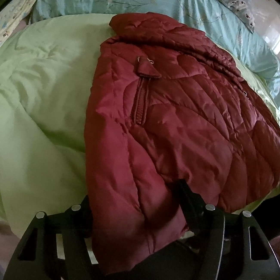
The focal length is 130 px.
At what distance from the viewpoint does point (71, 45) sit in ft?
0.730

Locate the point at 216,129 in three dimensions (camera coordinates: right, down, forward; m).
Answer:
(0.106, -0.015, 0.165)

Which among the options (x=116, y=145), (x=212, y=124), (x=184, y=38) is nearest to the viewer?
(x=116, y=145)

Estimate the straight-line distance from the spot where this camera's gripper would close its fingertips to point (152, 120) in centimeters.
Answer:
6.1

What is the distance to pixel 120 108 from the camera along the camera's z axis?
0.133 meters

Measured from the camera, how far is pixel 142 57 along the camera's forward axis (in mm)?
194

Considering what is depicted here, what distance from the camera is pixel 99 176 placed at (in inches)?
3.36

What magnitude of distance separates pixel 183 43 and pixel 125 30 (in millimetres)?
131

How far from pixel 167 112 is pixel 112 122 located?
0.223ft

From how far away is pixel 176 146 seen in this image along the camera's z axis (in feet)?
0.422

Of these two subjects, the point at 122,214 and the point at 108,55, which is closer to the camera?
the point at 122,214

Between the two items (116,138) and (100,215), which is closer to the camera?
(100,215)

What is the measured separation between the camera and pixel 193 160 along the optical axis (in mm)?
130

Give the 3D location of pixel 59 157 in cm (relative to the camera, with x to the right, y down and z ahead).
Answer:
(-8.7, 1.8, 12.5)

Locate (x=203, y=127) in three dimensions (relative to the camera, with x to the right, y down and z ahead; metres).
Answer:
(0.081, -0.016, 0.157)

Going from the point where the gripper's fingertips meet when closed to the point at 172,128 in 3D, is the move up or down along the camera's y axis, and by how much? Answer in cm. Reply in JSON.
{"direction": "up", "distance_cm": 5.1}

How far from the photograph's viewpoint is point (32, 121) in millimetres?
129

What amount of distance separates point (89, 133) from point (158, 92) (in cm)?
10.7

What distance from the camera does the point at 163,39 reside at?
22.4 centimetres

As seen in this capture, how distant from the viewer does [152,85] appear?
0.567 feet

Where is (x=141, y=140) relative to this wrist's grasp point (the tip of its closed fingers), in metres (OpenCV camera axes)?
(0.000, -0.039, 0.001)

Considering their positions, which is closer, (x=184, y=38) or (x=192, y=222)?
(x=192, y=222)

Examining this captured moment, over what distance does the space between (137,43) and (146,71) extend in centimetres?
12.0

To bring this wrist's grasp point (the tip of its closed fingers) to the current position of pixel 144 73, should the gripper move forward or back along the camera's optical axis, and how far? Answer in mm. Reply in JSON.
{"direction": "forward", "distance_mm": 45}

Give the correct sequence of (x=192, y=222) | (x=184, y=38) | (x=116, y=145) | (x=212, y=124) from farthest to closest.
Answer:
(x=184, y=38), (x=212, y=124), (x=116, y=145), (x=192, y=222)

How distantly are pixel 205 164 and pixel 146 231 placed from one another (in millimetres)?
93
